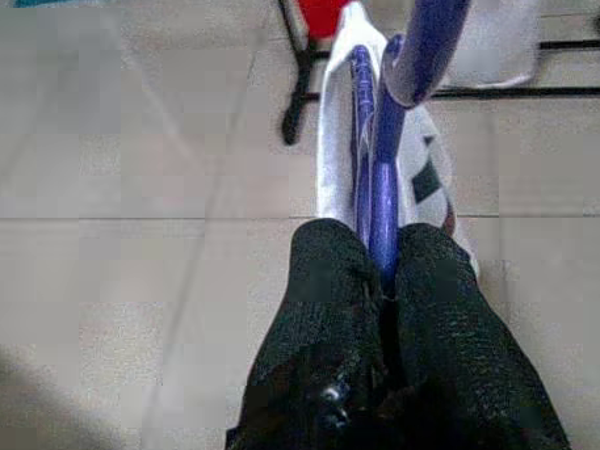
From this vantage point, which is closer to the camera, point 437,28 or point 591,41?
point 437,28

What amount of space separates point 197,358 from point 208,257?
0.185m

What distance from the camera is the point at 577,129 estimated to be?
934mm

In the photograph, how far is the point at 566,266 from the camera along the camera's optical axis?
82.3 cm

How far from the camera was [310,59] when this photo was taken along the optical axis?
1161mm

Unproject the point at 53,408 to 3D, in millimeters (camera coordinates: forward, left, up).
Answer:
(924, 408, -303)

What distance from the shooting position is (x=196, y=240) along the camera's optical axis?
1018 millimetres

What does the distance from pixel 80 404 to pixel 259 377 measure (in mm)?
961

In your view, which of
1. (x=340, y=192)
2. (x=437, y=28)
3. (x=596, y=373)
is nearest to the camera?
(x=437, y=28)

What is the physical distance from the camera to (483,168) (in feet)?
3.088

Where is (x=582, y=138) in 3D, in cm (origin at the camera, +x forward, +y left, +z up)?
(92.2, -51.2, 15.7)

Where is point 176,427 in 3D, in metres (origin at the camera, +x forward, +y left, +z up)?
(0.854, 0.190, -0.312)

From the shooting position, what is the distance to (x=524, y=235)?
0.861 meters

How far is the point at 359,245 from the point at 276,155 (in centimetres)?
100.9

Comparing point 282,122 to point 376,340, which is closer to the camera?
point 376,340

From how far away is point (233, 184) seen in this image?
1065mm

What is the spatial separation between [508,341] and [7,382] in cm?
107.7

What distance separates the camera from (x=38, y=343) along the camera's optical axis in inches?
39.05

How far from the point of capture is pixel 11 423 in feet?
3.052

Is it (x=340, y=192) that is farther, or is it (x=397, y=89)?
(x=340, y=192)

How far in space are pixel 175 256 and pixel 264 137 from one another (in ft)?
1.008

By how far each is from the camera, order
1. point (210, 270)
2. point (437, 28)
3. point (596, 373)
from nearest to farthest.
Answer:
point (437, 28)
point (596, 373)
point (210, 270)

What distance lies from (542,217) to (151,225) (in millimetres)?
726
